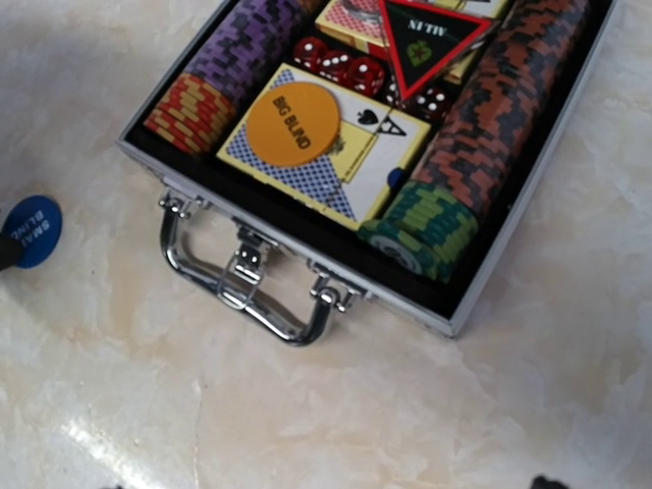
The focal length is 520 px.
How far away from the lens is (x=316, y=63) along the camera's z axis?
0.278 m

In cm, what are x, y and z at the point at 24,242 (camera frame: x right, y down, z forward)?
(-18.9, -0.1, 30.5)

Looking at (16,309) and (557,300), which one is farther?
(16,309)

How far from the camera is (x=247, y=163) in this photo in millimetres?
258

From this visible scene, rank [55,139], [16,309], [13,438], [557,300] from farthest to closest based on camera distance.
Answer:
1. [55,139]
2. [16,309]
3. [13,438]
4. [557,300]

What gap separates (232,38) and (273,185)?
8.6 centimetres

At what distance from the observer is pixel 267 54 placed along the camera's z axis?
274 mm

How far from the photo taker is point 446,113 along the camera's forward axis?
0.828ft

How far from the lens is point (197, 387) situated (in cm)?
25.5

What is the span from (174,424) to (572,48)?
0.275 metres

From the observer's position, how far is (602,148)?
0.821 feet

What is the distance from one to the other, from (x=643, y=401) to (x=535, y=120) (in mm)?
139

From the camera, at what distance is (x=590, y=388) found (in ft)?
0.713

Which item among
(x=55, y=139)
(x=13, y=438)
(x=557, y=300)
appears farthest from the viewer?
(x=55, y=139)

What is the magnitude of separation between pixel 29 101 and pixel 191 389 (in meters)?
0.251

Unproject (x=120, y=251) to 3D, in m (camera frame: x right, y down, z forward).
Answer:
(-0.116, 0.004, 0.289)

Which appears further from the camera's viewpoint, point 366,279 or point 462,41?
point 462,41

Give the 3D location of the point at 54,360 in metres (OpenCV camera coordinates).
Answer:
(-0.153, 0.067, 0.276)

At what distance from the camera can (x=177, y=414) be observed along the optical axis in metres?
0.252

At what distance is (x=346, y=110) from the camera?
25.6 centimetres

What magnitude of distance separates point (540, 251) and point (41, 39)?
389 millimetres

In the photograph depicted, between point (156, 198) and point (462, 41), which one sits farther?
point (156, 198)

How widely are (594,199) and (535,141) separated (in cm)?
5.0
